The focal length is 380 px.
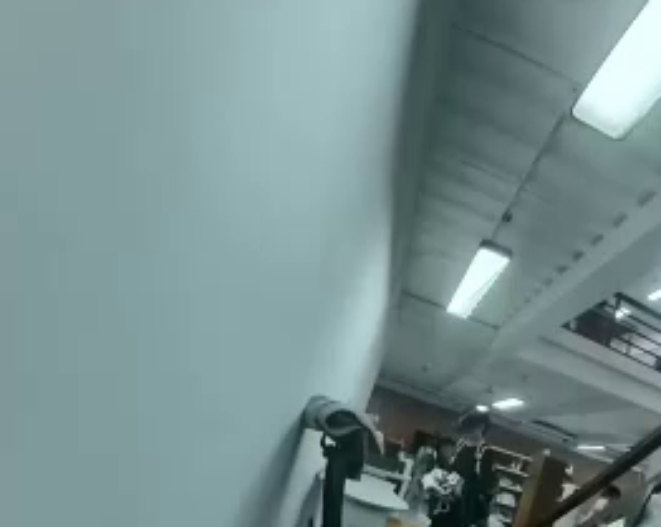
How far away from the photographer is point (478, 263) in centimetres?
225.1

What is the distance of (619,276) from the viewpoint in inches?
69.61

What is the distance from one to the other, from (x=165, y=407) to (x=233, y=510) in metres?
0.590

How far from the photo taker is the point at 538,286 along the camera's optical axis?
2.729 meters

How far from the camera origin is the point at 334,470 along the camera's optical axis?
1.403 meters

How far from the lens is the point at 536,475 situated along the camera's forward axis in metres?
1.626

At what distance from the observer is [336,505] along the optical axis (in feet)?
4.446

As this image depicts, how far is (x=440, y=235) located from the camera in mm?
2931

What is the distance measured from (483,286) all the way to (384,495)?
1.550m

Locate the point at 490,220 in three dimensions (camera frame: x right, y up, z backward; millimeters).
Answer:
(1002, 328, -2474)

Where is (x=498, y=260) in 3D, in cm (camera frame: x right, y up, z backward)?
(91.7, 5.5, -210.2)

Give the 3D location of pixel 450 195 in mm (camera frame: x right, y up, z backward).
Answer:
(723, 461, -2501)

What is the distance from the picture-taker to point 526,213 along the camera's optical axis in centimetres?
221.6

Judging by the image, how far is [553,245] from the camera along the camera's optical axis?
2.280 meters
